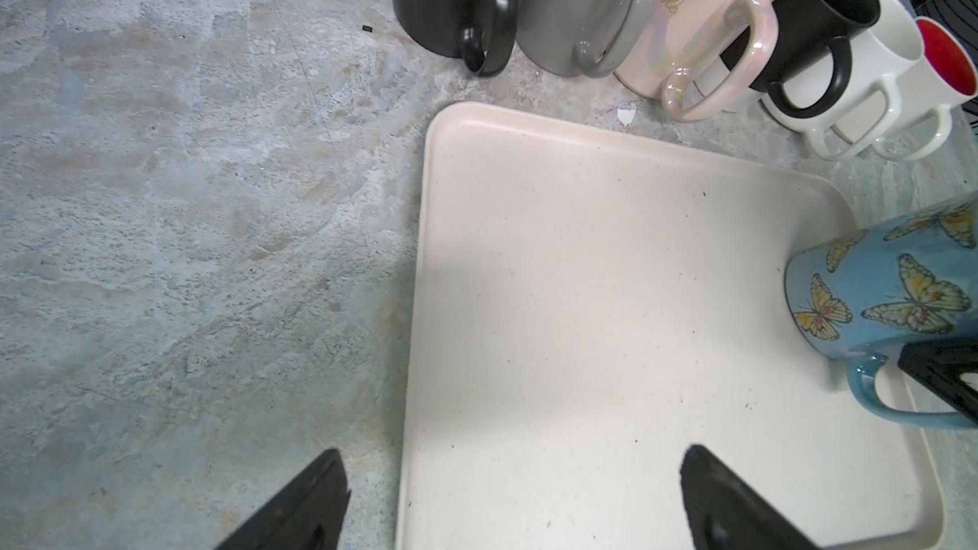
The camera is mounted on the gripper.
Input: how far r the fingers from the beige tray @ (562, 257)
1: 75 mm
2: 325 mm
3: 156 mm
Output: 3
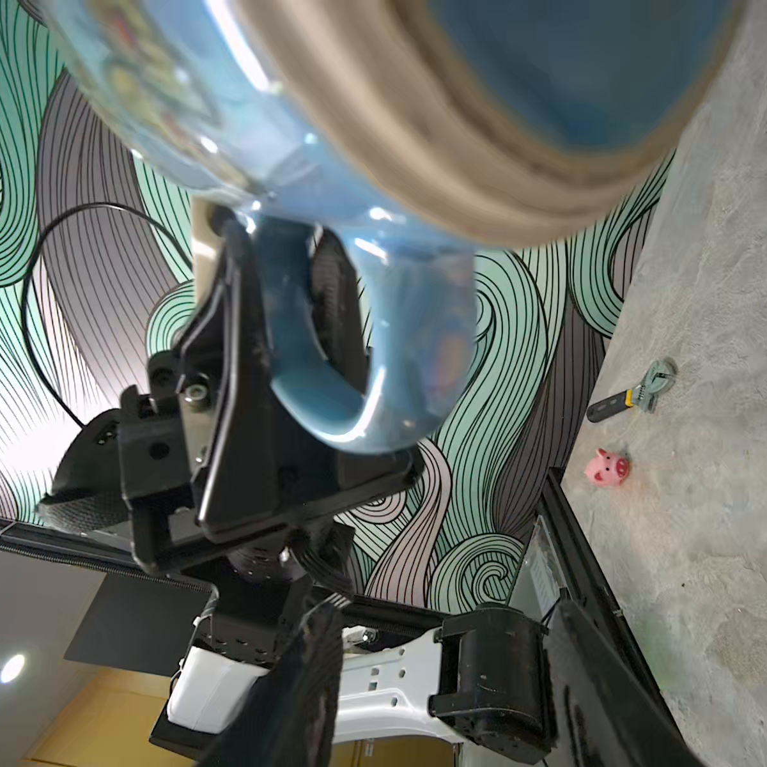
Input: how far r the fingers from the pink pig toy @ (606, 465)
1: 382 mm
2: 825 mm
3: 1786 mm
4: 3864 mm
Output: 1
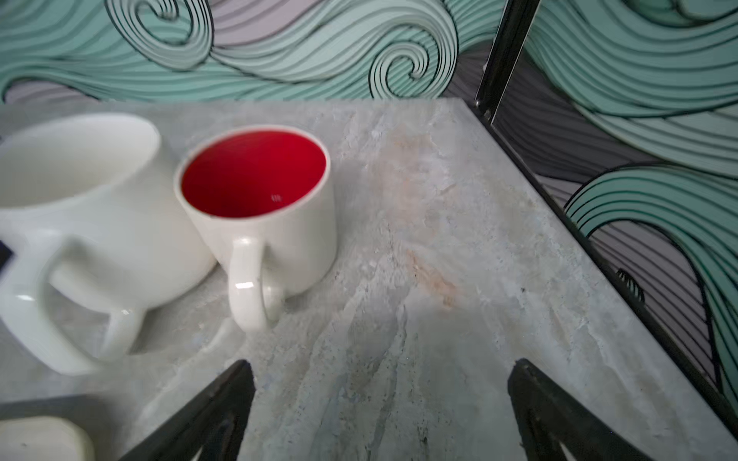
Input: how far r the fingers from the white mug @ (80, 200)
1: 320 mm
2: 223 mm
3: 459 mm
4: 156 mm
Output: 4
